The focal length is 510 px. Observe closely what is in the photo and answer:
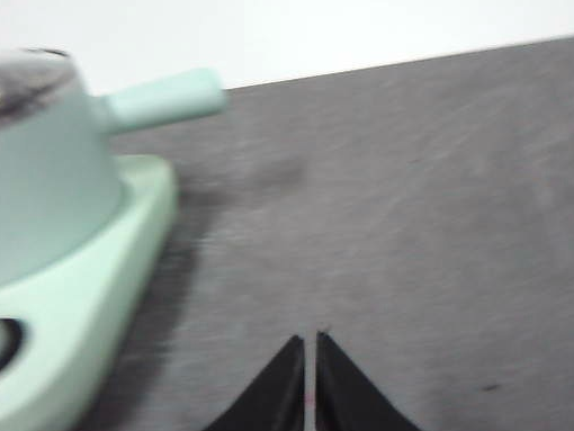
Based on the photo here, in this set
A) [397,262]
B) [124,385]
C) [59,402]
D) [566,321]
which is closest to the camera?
[59,402]

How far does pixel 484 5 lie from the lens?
63.9 centimetres

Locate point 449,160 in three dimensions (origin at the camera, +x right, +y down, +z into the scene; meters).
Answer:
(0.140, -0.048, 0.435)

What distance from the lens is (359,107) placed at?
576 mm

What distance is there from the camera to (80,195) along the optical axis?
304mm

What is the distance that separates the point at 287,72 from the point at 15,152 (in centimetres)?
48.5

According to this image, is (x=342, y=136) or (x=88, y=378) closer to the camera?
(x=88, y=378)

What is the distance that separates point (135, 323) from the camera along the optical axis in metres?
0.328

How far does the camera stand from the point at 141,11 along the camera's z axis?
0.677m

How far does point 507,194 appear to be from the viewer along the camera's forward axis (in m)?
0.375

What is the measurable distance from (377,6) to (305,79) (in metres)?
0.130

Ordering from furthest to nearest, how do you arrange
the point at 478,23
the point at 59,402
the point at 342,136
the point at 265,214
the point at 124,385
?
the point at 478,23 → the point at 342,136 → the point at 265,214 → the point at 124,385 → the point at 59,402

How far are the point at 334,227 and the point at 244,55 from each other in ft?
1.314

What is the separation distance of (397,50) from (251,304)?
479 millimetres

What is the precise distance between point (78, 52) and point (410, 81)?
0.446 metres

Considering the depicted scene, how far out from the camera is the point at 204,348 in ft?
0.976

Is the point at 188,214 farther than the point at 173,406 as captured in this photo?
Yes

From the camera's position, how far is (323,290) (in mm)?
321

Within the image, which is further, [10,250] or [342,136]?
[342,136]

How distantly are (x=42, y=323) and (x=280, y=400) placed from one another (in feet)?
0.683

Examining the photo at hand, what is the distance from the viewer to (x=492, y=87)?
55.6cm

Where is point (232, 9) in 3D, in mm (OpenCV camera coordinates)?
(-70, -265, 667)

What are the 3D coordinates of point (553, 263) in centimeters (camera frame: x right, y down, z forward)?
(16.1, 2.9, 30.2)
